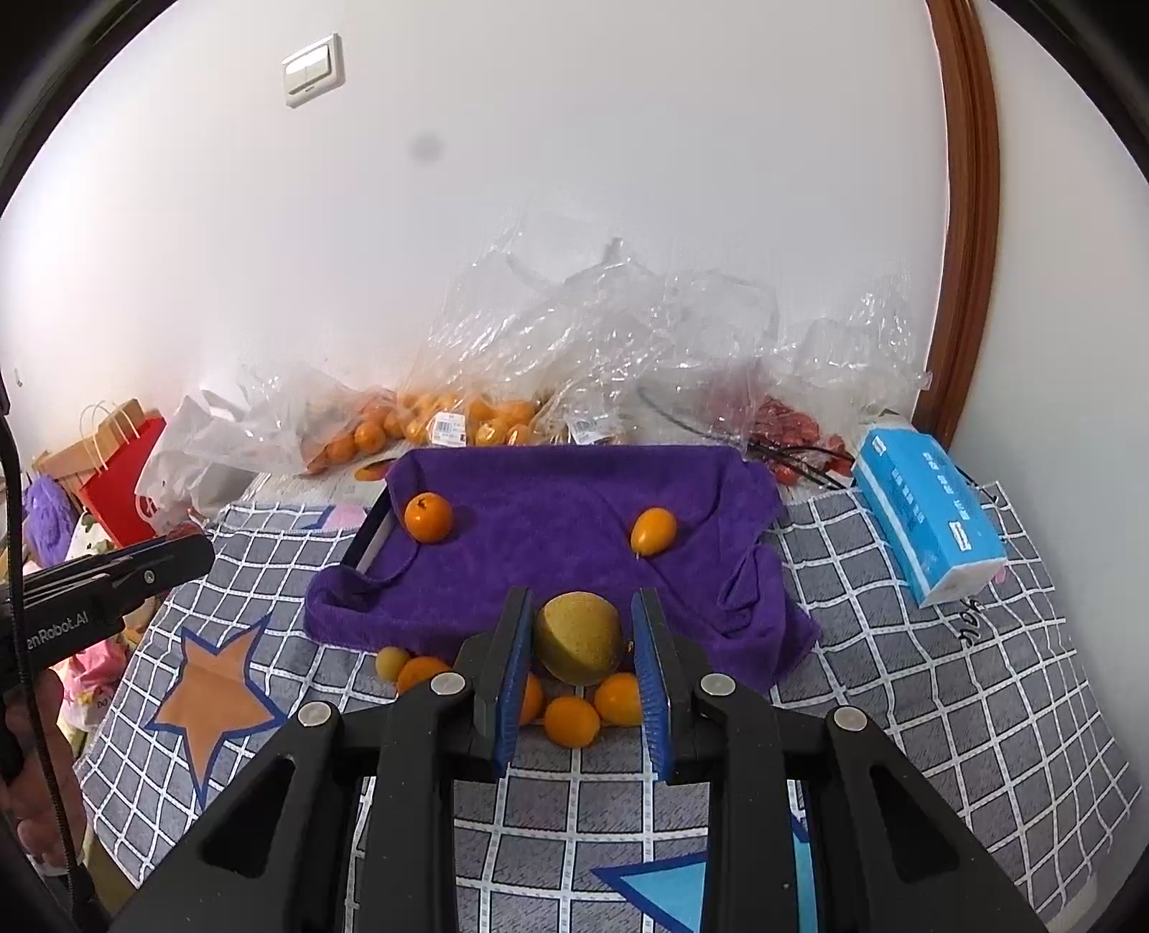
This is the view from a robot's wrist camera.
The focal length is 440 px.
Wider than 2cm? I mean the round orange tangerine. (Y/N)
Y.
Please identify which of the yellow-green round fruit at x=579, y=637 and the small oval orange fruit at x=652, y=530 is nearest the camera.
The yellow-green round fruit.
